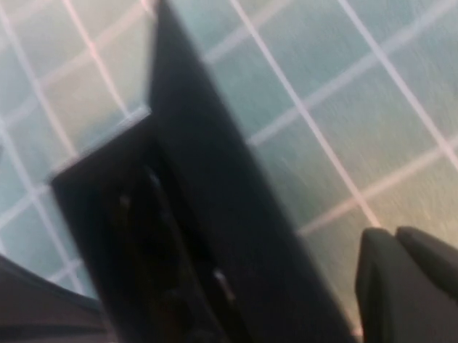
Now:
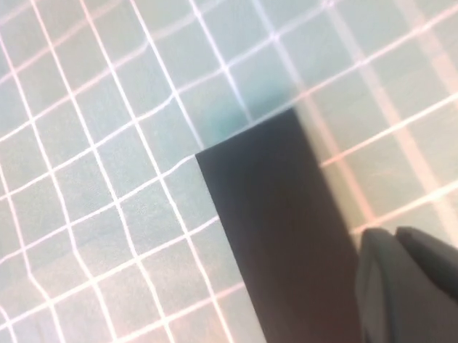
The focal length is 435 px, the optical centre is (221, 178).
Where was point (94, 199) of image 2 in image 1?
out of view
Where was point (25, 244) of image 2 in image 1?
out of view
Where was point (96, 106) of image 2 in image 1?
out of view
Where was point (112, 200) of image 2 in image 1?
out of view
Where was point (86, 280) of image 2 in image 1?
out of view
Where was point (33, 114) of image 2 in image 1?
out of view
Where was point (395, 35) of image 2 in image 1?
out of view
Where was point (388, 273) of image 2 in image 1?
on the gripper
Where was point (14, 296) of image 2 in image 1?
out of view
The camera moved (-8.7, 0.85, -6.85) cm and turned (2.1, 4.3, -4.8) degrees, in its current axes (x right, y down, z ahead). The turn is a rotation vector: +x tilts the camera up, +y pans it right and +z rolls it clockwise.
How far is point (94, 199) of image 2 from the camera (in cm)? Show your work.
Same point in image 1: out of view, so can't triangulate
Depth by eye ≈ 33.2 cm
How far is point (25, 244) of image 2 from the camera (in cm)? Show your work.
Same point in image 1: out of view, so can't triangulate
Depth by eye ≈ 34.3 cm
